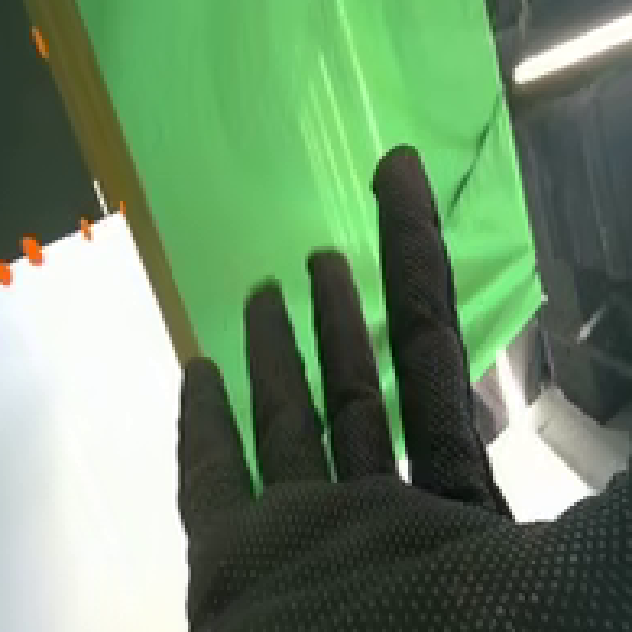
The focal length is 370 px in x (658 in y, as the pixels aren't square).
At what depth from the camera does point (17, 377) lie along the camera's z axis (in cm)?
23.0

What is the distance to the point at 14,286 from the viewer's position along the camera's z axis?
0.812 ft

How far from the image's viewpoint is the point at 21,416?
224 millimetres

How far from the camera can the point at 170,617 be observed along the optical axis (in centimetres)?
30.2

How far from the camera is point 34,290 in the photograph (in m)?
0.264

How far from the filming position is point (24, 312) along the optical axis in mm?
250

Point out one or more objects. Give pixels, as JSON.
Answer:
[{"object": "white sheet", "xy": [79, 429]}]

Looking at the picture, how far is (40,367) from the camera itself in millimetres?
249
